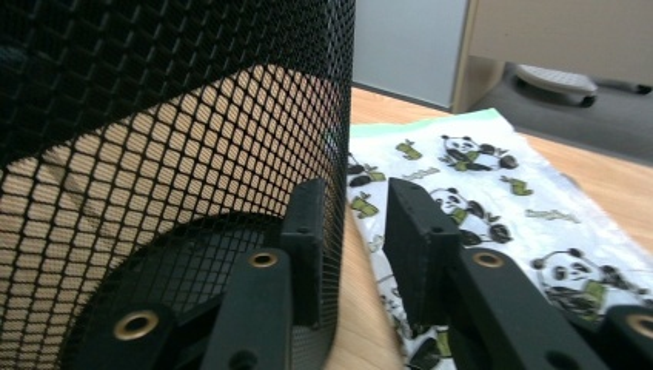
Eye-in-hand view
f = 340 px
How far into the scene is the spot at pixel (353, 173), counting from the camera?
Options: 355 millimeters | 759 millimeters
355 millimeters
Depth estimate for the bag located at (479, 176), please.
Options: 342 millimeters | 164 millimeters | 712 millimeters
342 millimeters
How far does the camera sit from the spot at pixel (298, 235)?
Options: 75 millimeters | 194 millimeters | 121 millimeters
75 millimeters
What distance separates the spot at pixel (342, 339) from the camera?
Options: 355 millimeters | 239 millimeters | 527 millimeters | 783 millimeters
239 millimeters
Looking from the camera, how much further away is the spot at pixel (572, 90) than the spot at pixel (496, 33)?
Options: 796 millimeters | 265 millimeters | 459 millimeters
265 millimeters
